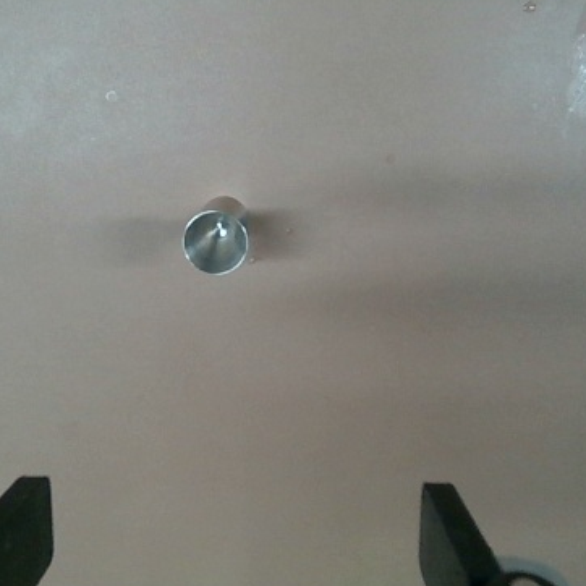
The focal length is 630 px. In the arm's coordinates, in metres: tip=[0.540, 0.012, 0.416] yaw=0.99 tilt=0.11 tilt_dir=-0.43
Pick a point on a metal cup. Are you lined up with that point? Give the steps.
Metal cup: pixel (216, 240)
Where the gripper would land: (257, 254)
Offset right in the image ≈ -0.029 m
Offset up in the image ≈ 0.029 m
Image right, in the arm's axes = (cos(yaw), sin(yaw)) = (cos(0.99), sin(0.99)) = (0.549, 0.836)
Image up, in the arm's axes = (-sin(yaw), cos(yaw)) = (-0.836, 0.549)
Move = offset right · image right + offset up · image up = -0.029 · (0.549, 0.836) + 0.029 · (-0.836, 0.549) = (-0.040, -0.008) m
New position = tip + move = (0.540, 0.012) + (-0.040, -0.008) = (0.500, 0.004) m
Length of the move = √((-0.040)² + (-0.008)²) = 0.041 m
Lined up (within 0.02 m)? 0.041 ≥ 0.02, so no
